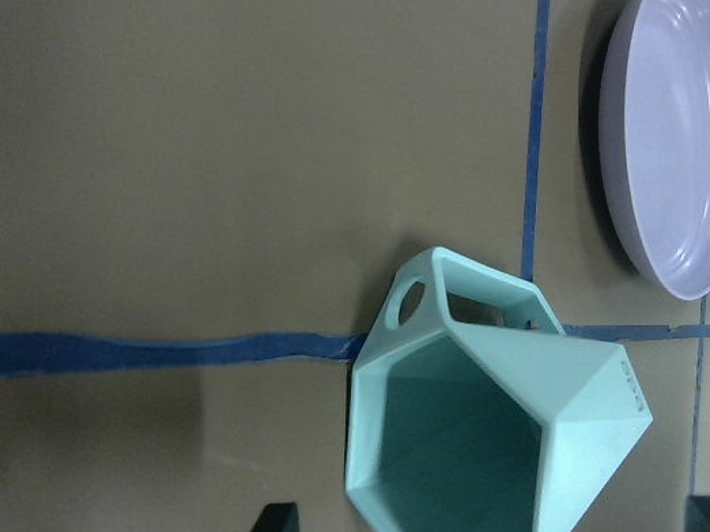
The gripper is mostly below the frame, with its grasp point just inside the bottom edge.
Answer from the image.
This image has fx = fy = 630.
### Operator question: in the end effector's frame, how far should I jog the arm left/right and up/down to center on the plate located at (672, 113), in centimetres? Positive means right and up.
(+13.7, +14.1)

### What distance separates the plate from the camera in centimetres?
40.9

